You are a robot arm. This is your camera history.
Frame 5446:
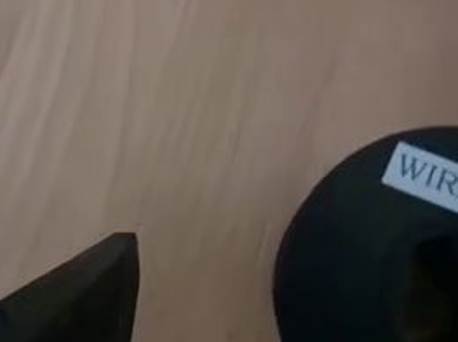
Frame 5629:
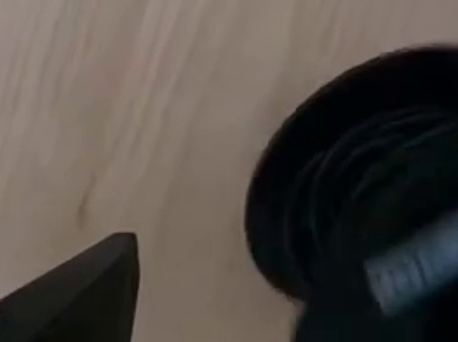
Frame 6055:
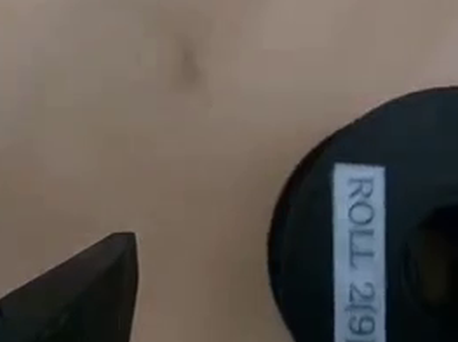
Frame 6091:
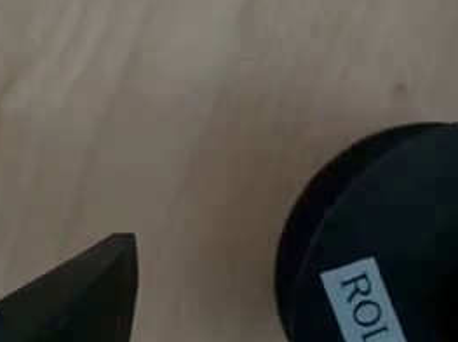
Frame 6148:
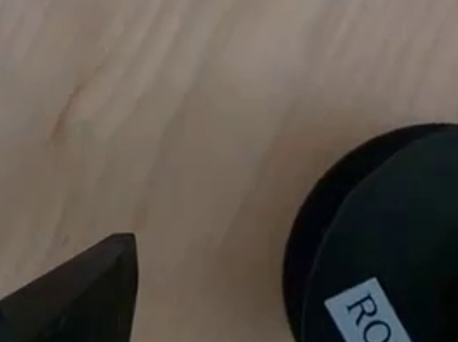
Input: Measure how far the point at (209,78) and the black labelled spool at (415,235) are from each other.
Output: 0.052 metres
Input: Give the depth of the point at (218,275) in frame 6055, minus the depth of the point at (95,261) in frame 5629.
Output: 0.038 metres
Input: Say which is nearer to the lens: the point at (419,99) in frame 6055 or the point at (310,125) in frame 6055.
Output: The point at (419,99) in frame 6055
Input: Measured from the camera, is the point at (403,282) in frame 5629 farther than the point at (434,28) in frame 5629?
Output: No
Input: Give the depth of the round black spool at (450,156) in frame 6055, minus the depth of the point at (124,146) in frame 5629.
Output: -0.057 metres
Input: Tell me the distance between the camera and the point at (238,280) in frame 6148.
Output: 0.119 metres
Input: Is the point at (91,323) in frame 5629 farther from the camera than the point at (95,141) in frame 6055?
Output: No
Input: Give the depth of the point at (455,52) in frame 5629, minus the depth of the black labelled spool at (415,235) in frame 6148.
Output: 0.044 metres
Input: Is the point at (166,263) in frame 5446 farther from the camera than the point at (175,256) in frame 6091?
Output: Yes
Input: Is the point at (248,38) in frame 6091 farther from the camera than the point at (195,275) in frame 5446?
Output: No
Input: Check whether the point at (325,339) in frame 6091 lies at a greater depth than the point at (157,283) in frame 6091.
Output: No
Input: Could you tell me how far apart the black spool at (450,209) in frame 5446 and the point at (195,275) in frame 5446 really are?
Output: 0.063 metres
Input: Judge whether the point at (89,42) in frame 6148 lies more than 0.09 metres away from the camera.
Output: Yes
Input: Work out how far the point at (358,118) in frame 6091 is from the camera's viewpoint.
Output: 0.117 metres
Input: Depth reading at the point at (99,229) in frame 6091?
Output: 0.120 metres
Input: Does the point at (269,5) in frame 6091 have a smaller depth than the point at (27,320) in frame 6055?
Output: No
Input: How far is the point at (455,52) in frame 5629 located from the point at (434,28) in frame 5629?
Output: 0.008 metres
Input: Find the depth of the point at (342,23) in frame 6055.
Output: 0.131 metres
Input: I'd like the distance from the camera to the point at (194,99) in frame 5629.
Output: 0.146 metres
